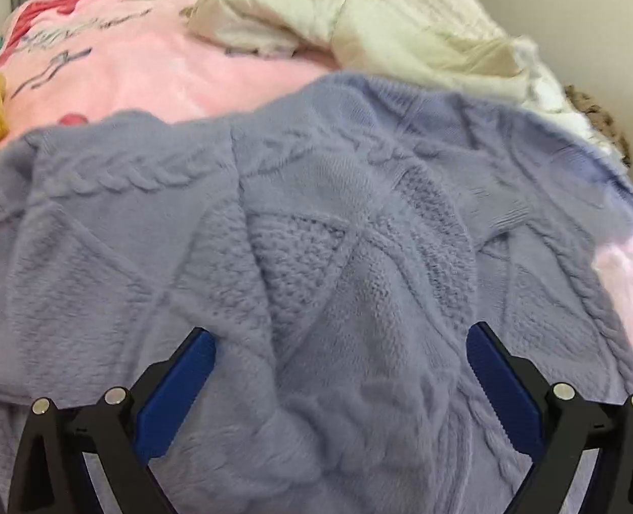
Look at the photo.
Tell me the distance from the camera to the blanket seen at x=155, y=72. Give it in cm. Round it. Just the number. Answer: 30
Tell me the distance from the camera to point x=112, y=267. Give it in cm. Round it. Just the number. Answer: 14
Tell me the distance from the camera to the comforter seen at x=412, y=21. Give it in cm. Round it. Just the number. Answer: 40
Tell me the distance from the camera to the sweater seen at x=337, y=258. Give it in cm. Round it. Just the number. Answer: 15
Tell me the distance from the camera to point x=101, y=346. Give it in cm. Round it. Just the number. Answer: 12
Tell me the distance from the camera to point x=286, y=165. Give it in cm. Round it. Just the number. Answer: 19
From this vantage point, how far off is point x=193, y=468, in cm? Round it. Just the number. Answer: 10
